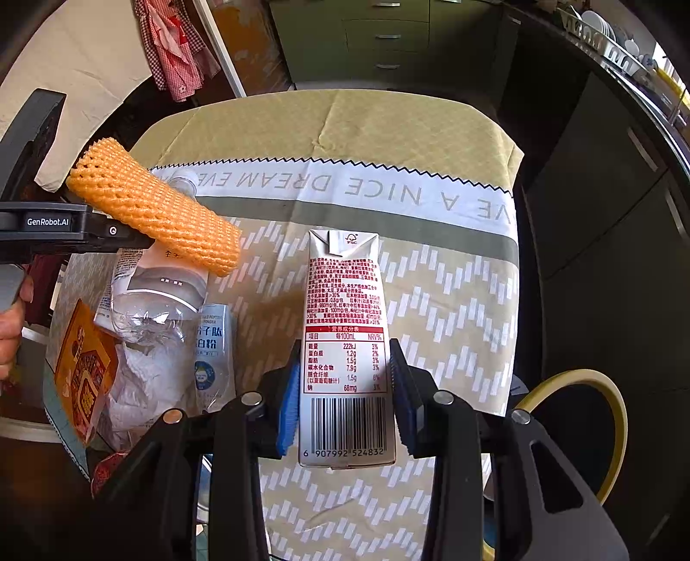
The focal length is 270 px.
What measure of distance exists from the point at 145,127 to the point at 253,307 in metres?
1.817

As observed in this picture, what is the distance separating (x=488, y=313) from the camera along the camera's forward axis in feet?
0.547

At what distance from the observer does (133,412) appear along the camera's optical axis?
0.152 m

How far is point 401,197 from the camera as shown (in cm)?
20.6

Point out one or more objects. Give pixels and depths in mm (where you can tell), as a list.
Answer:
- patterned cloth (453, 302): 173 mm
- yellow-rimmed bin (603, 414)
- white milk carton (345, 341): 106 mm

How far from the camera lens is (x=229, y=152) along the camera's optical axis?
0.258 m

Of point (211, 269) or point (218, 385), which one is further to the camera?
point (211, 269)

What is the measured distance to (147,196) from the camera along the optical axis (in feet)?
0.398

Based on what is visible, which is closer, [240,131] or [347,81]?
[240,131]

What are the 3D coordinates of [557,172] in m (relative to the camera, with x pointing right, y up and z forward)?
(0.739, 0.387, 0.629)

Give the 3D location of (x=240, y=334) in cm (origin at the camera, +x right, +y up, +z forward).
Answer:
(-7.5, -3.6, 18.4)

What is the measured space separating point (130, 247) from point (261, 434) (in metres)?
0.152

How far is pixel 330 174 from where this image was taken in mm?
223

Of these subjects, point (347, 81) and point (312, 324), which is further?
point (347, 81)

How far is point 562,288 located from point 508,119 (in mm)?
930

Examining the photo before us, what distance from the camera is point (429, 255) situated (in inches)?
7.35

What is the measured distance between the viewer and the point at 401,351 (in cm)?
10.5

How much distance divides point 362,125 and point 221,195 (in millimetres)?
162
